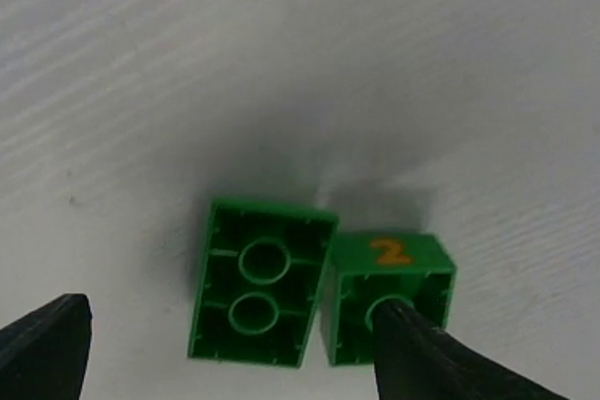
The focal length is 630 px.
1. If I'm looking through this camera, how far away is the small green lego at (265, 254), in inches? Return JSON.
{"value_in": 6}
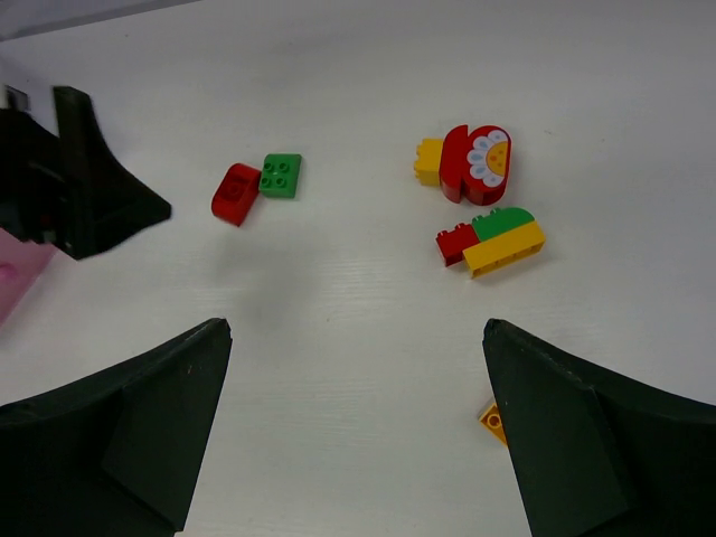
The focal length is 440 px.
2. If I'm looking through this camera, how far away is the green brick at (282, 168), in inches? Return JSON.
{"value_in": 17}
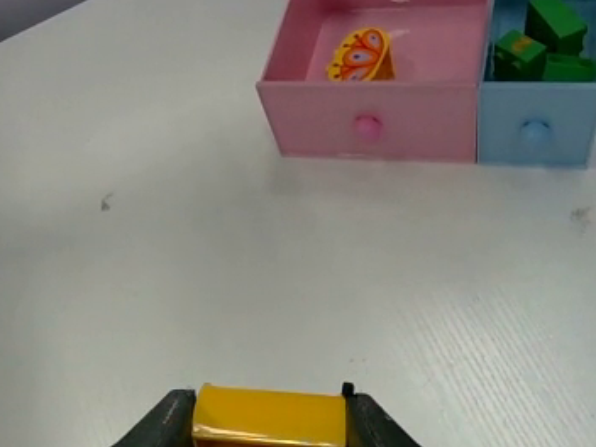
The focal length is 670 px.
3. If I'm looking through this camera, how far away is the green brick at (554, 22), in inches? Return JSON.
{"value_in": 18}
